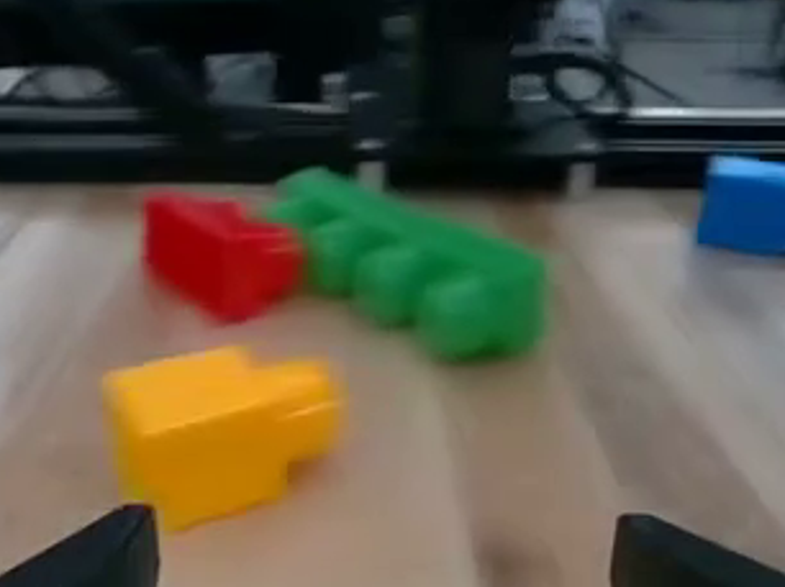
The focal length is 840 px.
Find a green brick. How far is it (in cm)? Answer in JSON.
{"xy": [429, 272], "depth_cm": 29.1}
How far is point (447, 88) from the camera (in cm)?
41.6
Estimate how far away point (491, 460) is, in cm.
23.6
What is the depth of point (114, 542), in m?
0.09
